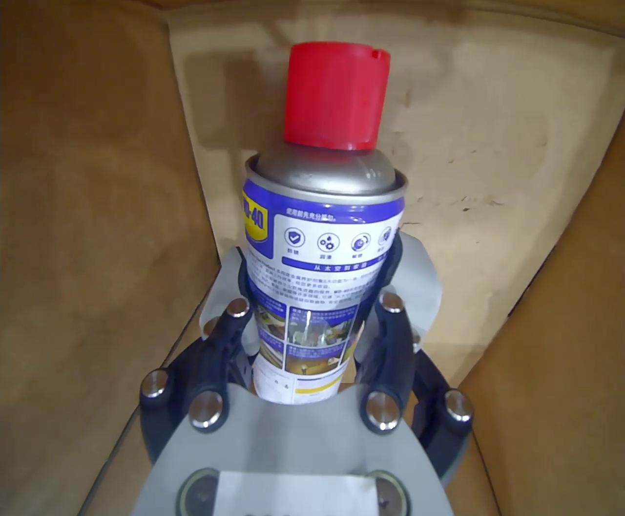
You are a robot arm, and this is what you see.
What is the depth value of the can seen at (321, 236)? 3 inches
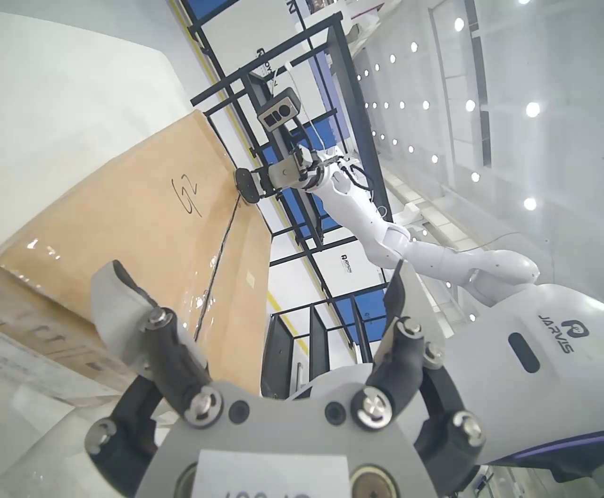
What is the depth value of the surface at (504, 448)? 12 inches
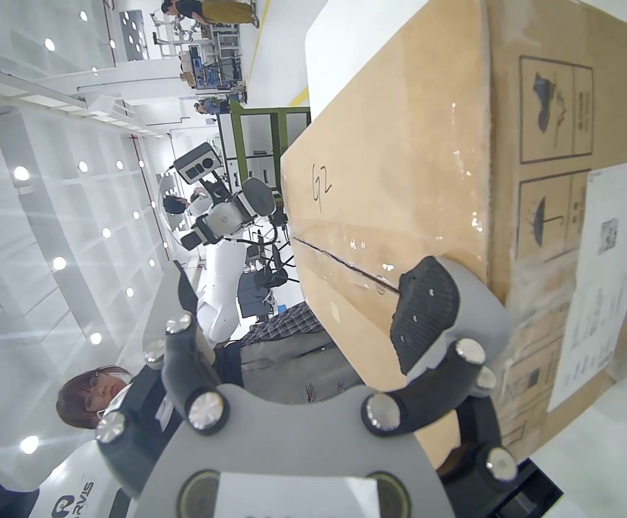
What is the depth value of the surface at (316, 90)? 21 inches
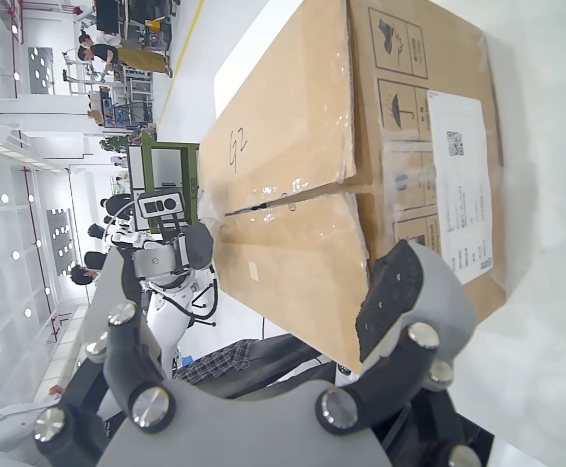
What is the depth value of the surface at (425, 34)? 6 inches
